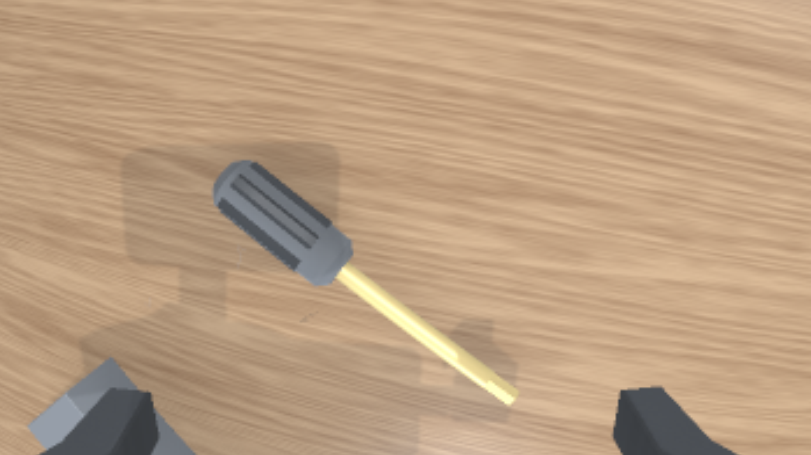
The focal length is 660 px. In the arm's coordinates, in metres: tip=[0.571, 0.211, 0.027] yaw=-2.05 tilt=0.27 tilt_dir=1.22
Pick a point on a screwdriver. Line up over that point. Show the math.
Screwdriver: at (328, 258)
Where the gripper would land: (465, 245)
Error right in the picture ≈ -0.035 m
Error up in the picture ≈ -0.001 m
Picture right, in the arm's axes = (cos(yaw), sin(yaw)) = (cos(-2.05), sin(-2.05)) = (-0.461, -0.887)
Picture up, in the arm's axes = (-sin(yaw), cos(yaw)) = (0.887, -0.461)
Move = error right × picture right + error up × picture up = -0.035 × (-0.461, -0.887) + (-0.001) × (0.887, -0.461) = (0.015, 0.032) m
New position = tip + move = (0.571, 0.211) + (0.015, 0.032) = (0.586, 0.243) m
Length of the move = √(0.015² + 0.032²) = 0.035 m
Lined up before moving (within 0.02 m)? 0.035 ≥ 0.02, so no
